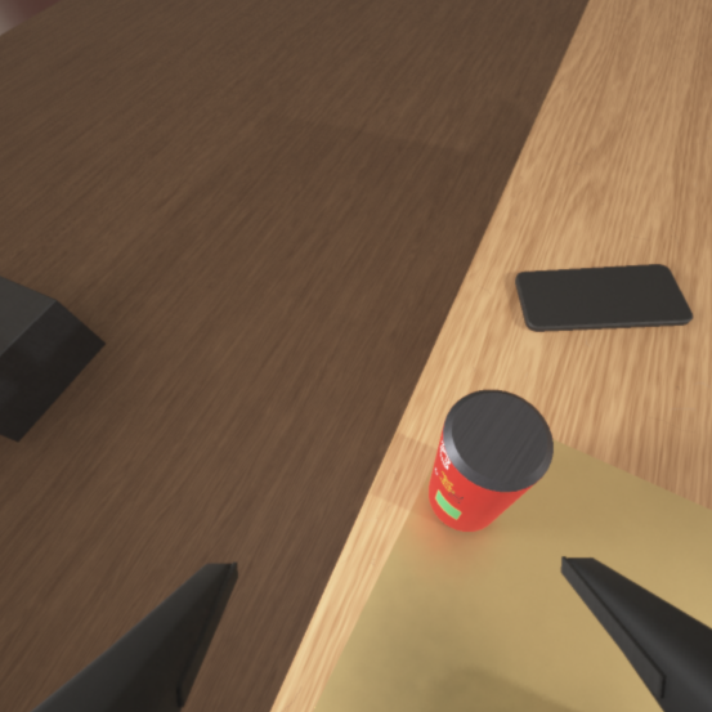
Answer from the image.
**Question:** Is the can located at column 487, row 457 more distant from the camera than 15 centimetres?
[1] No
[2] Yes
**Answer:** 2

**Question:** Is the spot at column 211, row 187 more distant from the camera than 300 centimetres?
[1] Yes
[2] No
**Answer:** 2

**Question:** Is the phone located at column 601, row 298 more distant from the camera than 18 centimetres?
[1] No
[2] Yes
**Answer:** 2

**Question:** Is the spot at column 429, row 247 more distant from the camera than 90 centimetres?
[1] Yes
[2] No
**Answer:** 1

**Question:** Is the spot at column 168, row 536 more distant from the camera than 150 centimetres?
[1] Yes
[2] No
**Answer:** 2

